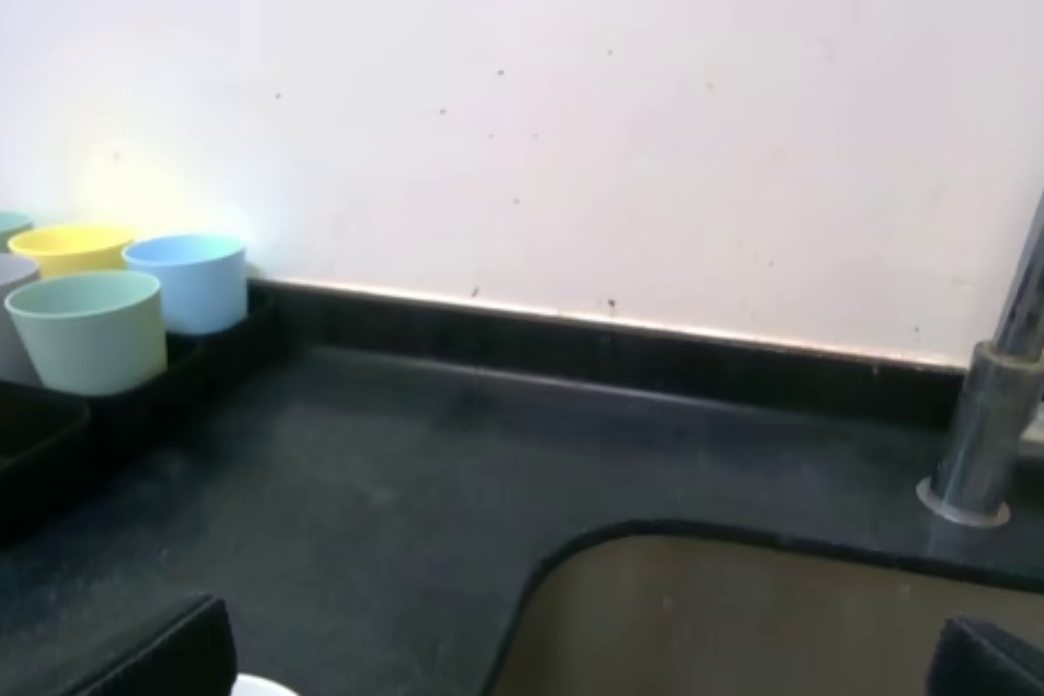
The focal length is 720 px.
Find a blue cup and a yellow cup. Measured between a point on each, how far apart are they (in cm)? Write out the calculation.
Blue cup: at (192, 261), depth ≈ 45.6 cm
Yellow cup: at (71, 247), depth ≈ 50.2 cm
Difference in the image plane ≈ 11.3 cm
Depth difference = 50.2 − 45.6 = 4.6 cm
Distance = √(difference in the image plane² + depth difference²) = √(11.3² + 4.6²) = 12.2 cm
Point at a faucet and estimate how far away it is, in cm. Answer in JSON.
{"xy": [1001, 430], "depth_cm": 35.5}
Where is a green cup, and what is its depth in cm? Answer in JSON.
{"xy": [80, 342], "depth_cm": 38.1}
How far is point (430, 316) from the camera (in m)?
0.507
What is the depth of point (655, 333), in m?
0.479
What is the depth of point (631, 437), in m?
0.444
